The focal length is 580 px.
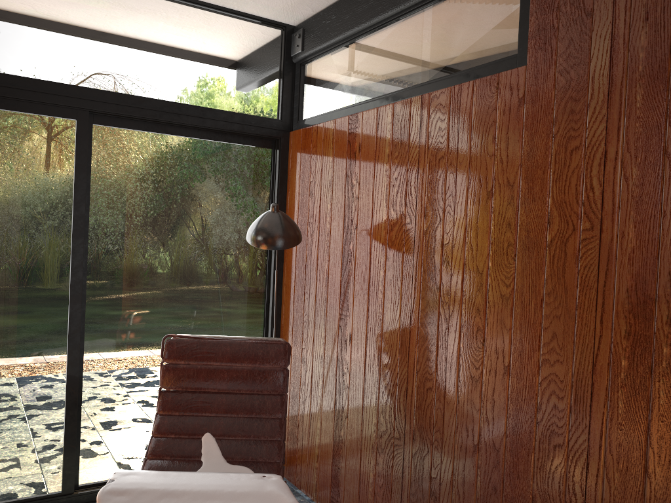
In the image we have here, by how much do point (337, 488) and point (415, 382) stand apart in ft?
2.73

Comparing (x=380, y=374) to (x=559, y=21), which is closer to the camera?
(x=559, y=21)

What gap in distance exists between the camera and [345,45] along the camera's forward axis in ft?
9.66

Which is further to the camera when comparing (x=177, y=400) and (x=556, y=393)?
(x=177, y=400)

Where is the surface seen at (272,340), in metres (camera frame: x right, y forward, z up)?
(-0.29, 2.73, -0.42)

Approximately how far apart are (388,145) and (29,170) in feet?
5.42

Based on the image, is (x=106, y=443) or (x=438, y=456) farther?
(x=106, y=443)

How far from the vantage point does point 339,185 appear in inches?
114

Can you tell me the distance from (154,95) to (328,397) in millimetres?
1771

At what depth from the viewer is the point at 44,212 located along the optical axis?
272 centimetres

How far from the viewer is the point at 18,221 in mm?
2665

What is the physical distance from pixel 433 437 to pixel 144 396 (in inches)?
62.7

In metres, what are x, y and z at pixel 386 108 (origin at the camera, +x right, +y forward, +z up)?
(0.23, 2.58, 0.64)

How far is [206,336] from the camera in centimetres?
271

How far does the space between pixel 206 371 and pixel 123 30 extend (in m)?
1.72

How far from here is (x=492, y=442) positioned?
2.00 m

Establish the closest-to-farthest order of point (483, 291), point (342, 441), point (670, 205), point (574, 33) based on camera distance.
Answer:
point (670, 205) → point (574, 33) → point (483, 291) → point (342, 441)

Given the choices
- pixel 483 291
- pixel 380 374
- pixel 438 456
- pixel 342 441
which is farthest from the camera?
pixel 342 441

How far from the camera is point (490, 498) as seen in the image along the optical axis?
2.00m

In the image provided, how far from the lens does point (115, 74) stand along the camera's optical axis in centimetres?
286

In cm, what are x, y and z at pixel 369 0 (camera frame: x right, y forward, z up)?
(16, 270, 117)

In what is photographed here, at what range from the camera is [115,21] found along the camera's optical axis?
9.35ft

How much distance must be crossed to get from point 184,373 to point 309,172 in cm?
124
